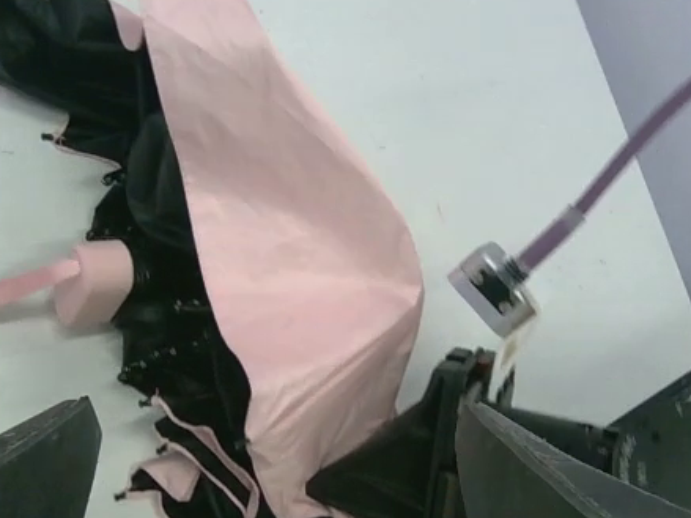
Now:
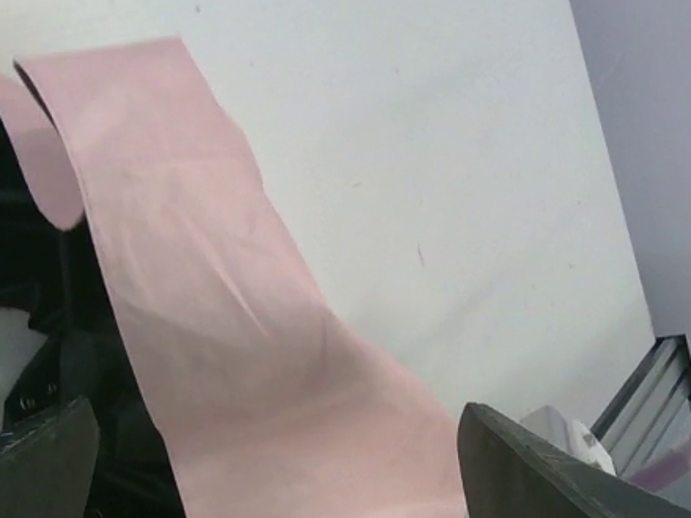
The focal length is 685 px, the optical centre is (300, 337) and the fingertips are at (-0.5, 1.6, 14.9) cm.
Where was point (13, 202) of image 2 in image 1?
[112, 58]
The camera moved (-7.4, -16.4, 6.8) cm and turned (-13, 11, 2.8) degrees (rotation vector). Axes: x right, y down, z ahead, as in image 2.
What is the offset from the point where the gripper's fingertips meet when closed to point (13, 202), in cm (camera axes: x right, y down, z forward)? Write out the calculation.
In image 1: (112, 58)
Lens distortion: small
With the camera's turn undone = (112, 58) rotated by (13, -11, -2.8) degrees = (-100, -165)
Parallax in y = -165 − 202 = -367 px
Pixels from centre = -165 − 337 = -502 px
Depth = (focal length × move down − pixels from centre × move ahead) ÷ parallax = (685 × (-16.4) − (-502) × 6.8) ÷ (-367) = (-11234 − (-3413.6)) ÷ (-367) = -7820.4 ÷ (-367) = 21.3 cm
Right of the camera = (x − centre x) × depth ÷ focal length = (13 − 300) × 21.3 ÷ 685 = -8.9 cm
Down from the camera = (y − centre y) × depth ÷ focal length = (202 − 337) × 21.3 ÷ 685 = -4.2 cm
From the fingertips = (right, down, depth) − fingertips = (-8.9, -4.2, 21.3) − (-0.5, 1.6, 14.9) = (-8.4, -5.8, 6.4) cm
Between the fingers? no
